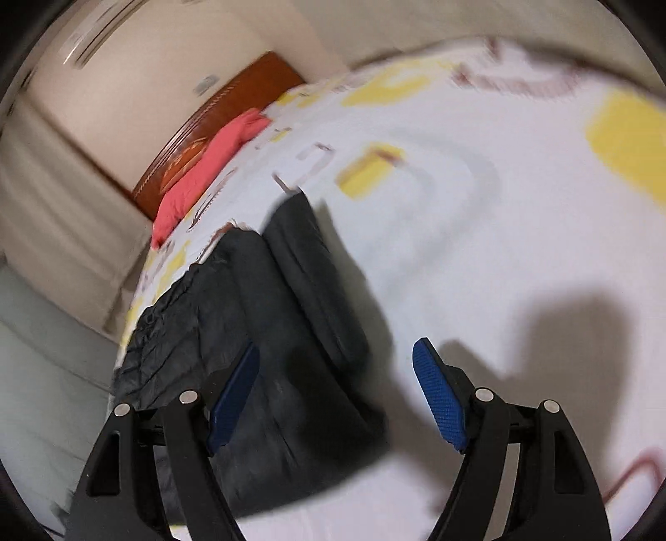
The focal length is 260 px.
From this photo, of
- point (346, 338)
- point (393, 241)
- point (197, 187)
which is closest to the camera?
point (346, 338)

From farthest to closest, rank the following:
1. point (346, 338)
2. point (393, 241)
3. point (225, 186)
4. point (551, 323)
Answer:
1. point (225, 186)
2. point (393, 241)
3. point (346, 338)
4. point (551, 323)

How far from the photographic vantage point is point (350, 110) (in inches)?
17.73

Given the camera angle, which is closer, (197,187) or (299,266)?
(299,266)

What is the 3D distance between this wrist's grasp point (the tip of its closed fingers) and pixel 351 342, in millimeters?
20

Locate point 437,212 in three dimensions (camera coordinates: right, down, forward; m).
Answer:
(0.078, -0.052, 0.184)

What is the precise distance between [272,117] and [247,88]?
1.617 feet

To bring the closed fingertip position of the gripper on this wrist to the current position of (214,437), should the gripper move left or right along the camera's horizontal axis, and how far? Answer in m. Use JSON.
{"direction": "left", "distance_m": 0.038}

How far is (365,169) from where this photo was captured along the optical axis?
277 millimetres

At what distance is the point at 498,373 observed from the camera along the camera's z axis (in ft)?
0.34

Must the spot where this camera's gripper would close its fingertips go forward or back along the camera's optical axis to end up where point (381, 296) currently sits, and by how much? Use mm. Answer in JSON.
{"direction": "forward", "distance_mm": 46}

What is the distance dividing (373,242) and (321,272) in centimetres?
5.2

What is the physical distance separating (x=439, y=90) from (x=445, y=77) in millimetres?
62

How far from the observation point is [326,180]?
0.32 m

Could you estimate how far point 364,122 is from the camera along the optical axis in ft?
1.20

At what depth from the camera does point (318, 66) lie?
967mm

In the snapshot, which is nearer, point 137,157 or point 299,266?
point 299,266

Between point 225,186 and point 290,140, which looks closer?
point 290,140

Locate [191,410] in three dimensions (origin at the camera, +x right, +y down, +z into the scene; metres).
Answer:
(-0.045, 0.040, 0.061)

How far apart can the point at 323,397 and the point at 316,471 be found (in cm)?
4.3

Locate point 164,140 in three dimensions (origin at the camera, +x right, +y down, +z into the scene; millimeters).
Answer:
(-1230, -977, 1293)

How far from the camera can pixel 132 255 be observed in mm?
1529

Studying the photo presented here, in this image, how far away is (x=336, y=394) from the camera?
0.12m

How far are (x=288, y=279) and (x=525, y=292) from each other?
170 millimetres

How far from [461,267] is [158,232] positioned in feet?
4.93

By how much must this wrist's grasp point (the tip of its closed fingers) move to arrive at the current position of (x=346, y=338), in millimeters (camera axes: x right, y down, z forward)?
(4, 0, 21)

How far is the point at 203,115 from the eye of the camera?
4.219 ft
